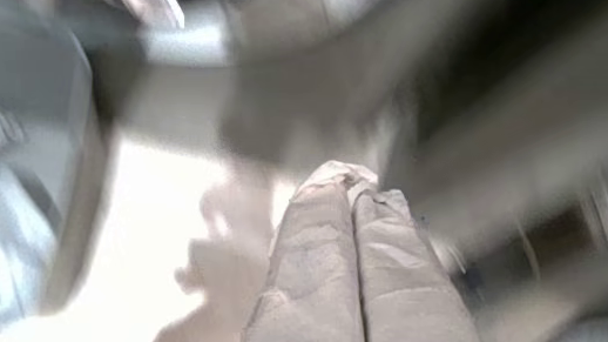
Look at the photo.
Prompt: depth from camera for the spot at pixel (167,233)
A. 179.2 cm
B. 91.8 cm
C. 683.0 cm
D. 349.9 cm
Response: B. 91.8 cm

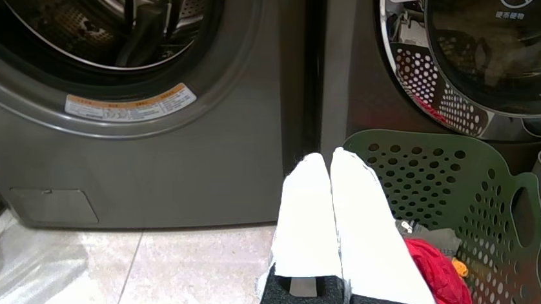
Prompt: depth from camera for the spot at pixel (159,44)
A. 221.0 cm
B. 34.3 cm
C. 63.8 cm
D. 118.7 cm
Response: D. 118.7 cm

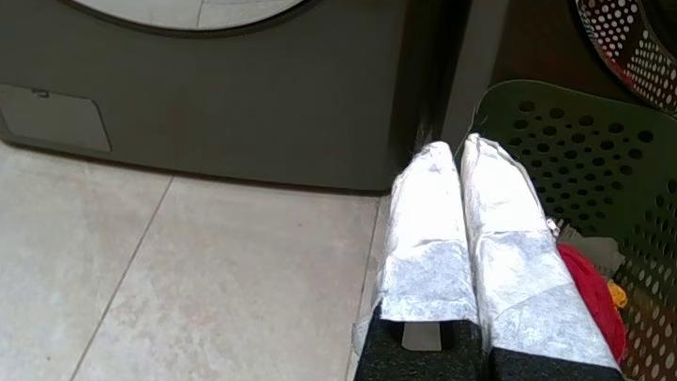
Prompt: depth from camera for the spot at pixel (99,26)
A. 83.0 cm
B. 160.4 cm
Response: A. 83.0 cm

